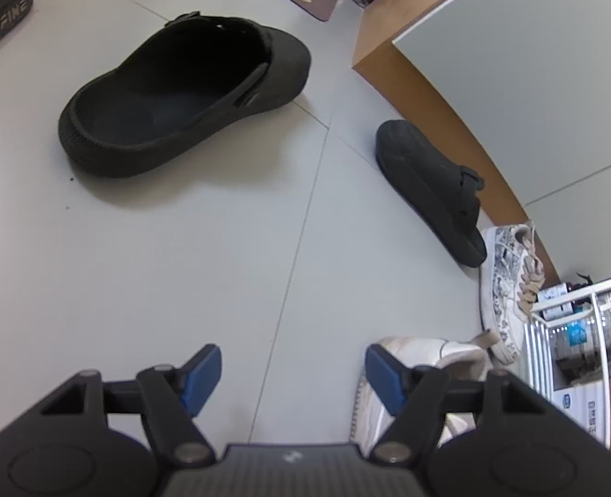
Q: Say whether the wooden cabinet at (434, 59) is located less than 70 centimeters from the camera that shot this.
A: yes
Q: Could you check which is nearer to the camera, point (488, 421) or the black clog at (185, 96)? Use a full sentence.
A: Looking at point (488, 421) and the black clog at (185, 96), the camera sits closer to point (488, 421).
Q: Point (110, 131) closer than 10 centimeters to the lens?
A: no
